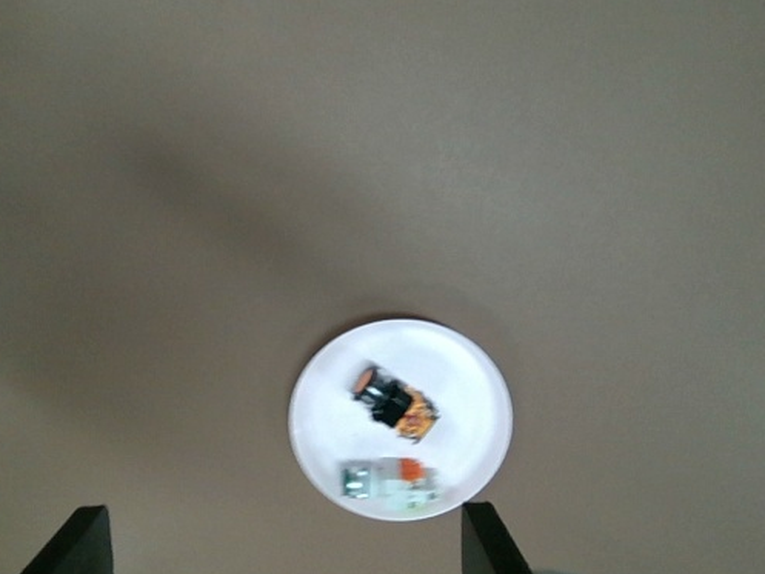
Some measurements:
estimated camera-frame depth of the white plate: 51.9 cm
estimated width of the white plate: 18.7 cm
